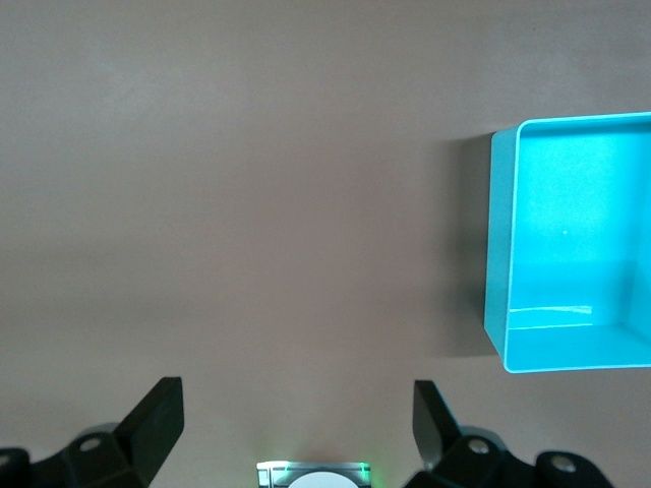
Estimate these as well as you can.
how far away is the bin at pixel [495, 255] from the camera in this shot
(in centimetres)
Answer: 55.1
I need to know which of the point at [64, 367] and the point at [576, 16] is farther from the camera.
Answer: point at [64, 367]
Tell me the distance from the camera to the point at [594, 211]. (in centimetres)
Answer: 56.7
How far is the point at [166, 351] from where the picture was taken in centimetres?
Answer: 63.1
The point at [456, 27] closer than 80 cm to the lens? Answer yes or no.
Answer: yes
